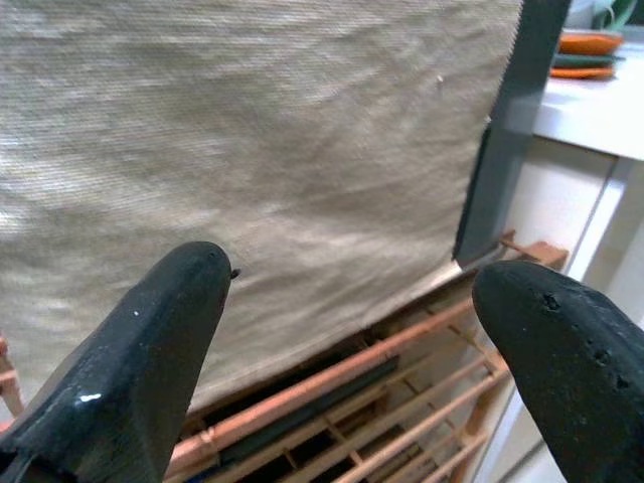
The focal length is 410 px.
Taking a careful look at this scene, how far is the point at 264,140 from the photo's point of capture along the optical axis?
0.201 m

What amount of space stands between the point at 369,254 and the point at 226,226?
0.372ft

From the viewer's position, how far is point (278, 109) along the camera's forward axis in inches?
7.76

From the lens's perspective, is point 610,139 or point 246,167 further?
point 610,139

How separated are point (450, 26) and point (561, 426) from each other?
9.24 inches

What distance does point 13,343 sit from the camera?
192 mm

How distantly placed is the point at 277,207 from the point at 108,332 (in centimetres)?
16.5

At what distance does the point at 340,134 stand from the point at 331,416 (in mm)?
363

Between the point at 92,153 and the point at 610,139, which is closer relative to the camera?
the point at 92,153

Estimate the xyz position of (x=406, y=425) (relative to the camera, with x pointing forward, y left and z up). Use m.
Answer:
(0.488, -0.106, -0.230)

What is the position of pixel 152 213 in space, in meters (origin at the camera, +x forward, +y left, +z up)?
(0.184, 0.077, 0.011)

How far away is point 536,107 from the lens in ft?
1.130

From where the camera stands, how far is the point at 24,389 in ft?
0.652

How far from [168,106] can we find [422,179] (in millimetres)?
180

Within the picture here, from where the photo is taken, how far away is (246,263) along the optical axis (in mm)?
225

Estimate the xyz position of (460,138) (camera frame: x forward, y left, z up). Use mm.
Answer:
(292, -103, 72)

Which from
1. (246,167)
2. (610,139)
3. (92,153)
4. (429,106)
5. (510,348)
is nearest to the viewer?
(510,348)

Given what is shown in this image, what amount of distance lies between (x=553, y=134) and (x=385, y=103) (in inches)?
12.26

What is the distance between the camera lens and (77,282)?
183 millimetres

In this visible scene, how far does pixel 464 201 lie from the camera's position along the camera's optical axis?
0.333 meters

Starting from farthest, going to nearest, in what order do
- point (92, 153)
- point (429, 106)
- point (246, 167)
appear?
1. point (429, 106)
2. point (246, 167)
3. point (92, 153)

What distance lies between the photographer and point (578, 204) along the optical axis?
458 mm

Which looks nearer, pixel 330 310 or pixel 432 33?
pixel 432 33
